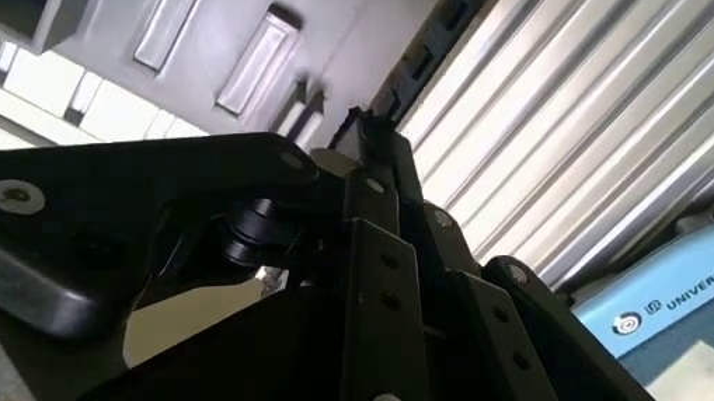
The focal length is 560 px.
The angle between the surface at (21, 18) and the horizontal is 85 degrees.
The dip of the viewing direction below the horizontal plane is 58 degrees.
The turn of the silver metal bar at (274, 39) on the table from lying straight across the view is 57 degrees.
